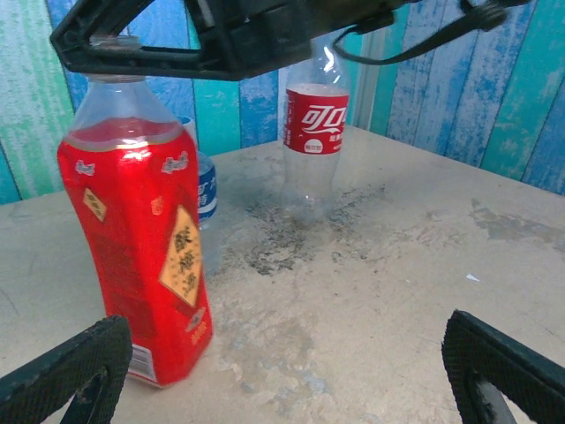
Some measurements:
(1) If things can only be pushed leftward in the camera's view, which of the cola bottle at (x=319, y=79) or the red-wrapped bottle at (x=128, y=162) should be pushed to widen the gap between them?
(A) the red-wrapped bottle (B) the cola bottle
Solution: (A)
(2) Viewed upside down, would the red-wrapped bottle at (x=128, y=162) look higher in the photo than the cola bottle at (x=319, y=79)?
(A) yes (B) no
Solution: (A)
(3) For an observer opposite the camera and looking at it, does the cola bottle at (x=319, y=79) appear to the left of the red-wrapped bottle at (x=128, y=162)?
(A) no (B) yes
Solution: (B)
